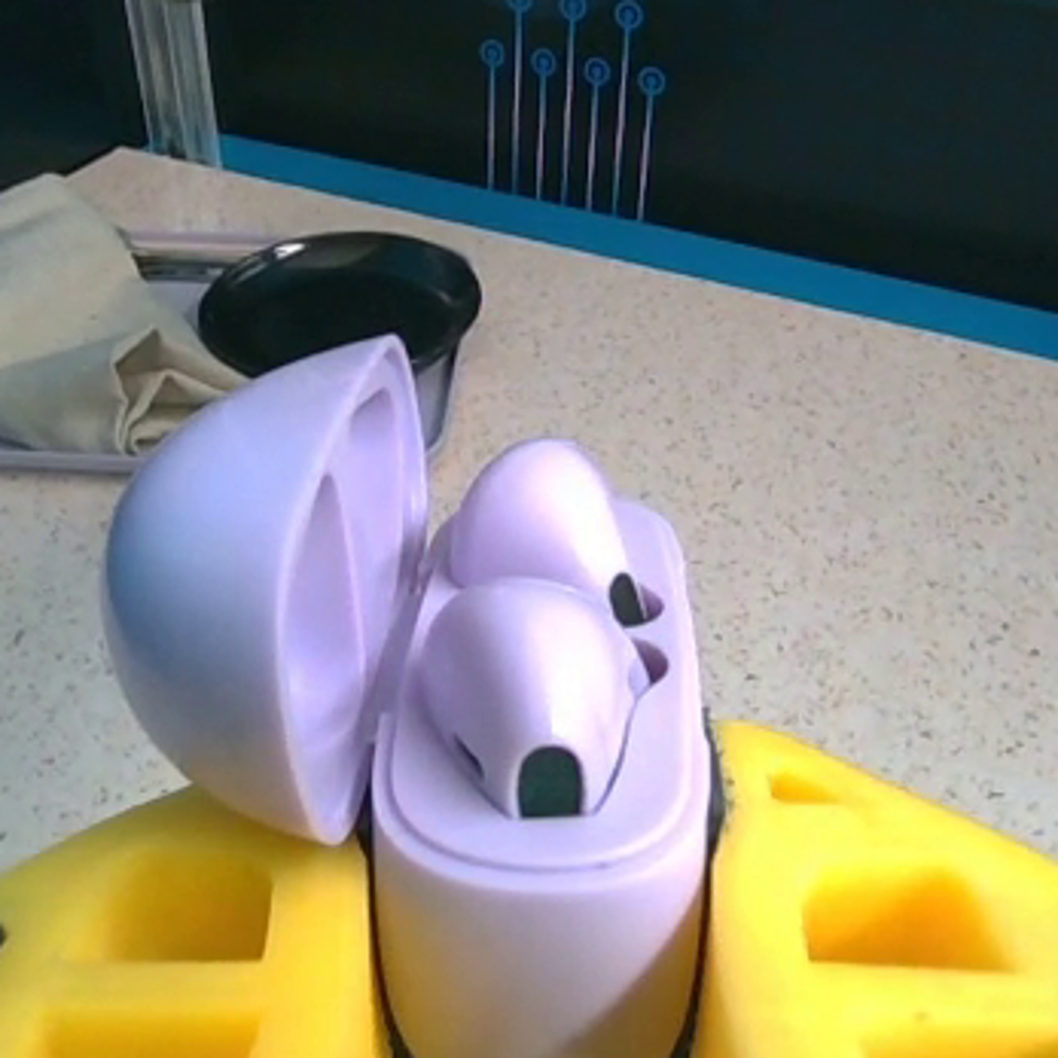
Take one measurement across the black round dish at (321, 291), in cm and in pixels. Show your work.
Physical span ≈ 14.9 cm
Edge pixels: (199, 305), (479, 300)
Span in pixels = √((479 - 199)² + (305 - 300)²) = 280 px
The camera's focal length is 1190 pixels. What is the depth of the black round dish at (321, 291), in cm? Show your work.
Distance from the camera = focal length · physical span / span in pixels = 1190 · 14.9 / 280 = 63.3 cm
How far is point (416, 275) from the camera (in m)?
0.67
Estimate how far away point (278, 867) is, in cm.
6.6
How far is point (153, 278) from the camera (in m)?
0.69
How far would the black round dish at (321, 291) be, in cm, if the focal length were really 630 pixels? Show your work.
Distance from the camera = focal length · physical span / span in pixels = 630 · 14.9 / 280 = 33.5 cm
